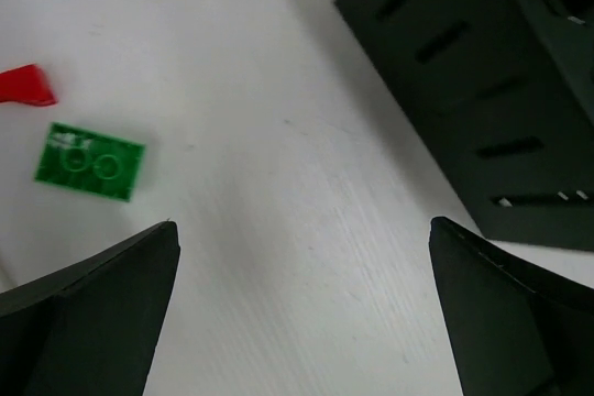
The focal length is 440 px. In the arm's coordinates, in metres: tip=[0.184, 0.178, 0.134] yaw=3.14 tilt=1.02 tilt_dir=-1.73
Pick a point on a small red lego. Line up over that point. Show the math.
Small red lego: pixel (22, 85)
Spot straight below the gripper: (266, 229)
Gap right in the picture ≈ -0.128 m
Gap up in the picture ≈ 0.076 m
Picture right, in the arm's axes = (cos(yaw), sin(yaw)) = (cos(3.14), sin(3.14)) = (-1.000, 0.002)
Picture up, in the arm's axes = (-sin(yaw), cos(yaw)) = (-0.002, -1.000)
Move = gap right · picture right + gap up · picture up = -0.128 · (-1.000, 0.002) + 0.076 · (-0.002, -1.000) = (0.128, -0.076) m
Target = tip + move = (0.184, 0.178) + (0.128, -0.076) = (0.312, 0.102) m
Distance to move = √(0.128² + (-0.076)²) = 0.149 m
Lined up before the move (within 0.02 m)? 0.149 ≥ 0.02, so no
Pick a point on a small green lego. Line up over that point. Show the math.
Small green lego: pixel (80, 160)
Spot straight below the gripper: (266, 229)
Gap right in the picture ≈ -0.097 m
Gap up in the picture ≈ 0.036 m
Picture right, in the arm's axes = (cos(yaw), sin(yaw)) = (cos(3.14), sin(3.14)) = (-1.000, 0.002)
Picture up, in the arm's axes = (-sin(yaw), cos(yaw)) = (-0.002, -1.000)
Move = gap right · picture right + gap up · picture up = -0.097 · (-1.000, 0.002) + 0.036 · (-0.002, -1.000) = (0.097, -0.036) m
Target = tip + move = (0.184, 0.178) + (0.097, -0.036) = (0.281, 0.142) m
Distance to move = √(0.097² + (-0.036)²) = 0.103 m
Lined up before the move (within 0.02 m)? 0.103 ≥ 0.02, so no
